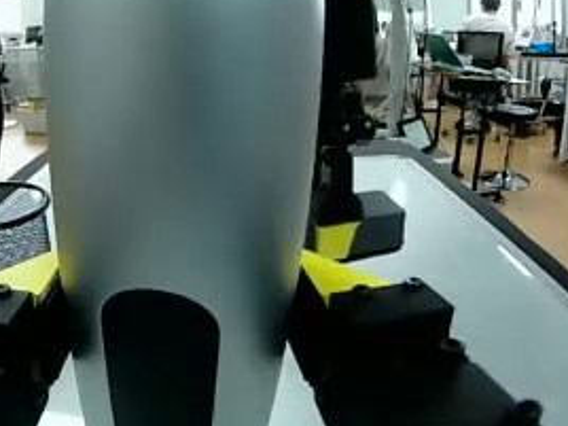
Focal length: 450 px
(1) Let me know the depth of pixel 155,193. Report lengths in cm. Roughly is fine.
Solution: Somewhere near 8 cm.
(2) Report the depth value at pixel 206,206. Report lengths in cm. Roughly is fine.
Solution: The depth is 8 cm.
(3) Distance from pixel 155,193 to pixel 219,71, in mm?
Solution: approx 24 mm
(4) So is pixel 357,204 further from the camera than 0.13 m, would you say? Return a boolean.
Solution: True
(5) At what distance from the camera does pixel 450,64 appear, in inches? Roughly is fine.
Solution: I'd estimate 91 in.
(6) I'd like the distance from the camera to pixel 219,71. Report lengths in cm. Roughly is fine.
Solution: That's 7 cm.
